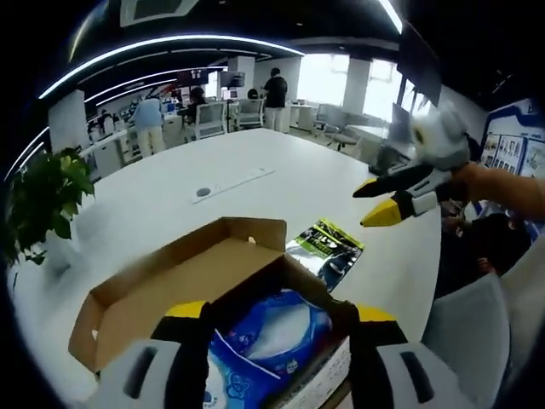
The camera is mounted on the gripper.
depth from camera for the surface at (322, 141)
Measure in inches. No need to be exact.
137
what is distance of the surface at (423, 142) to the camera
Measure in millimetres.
152
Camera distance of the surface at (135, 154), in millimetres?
1866
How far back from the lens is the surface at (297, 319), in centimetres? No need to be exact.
18
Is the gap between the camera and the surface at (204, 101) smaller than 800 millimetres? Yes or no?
no
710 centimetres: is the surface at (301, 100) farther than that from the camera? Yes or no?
no
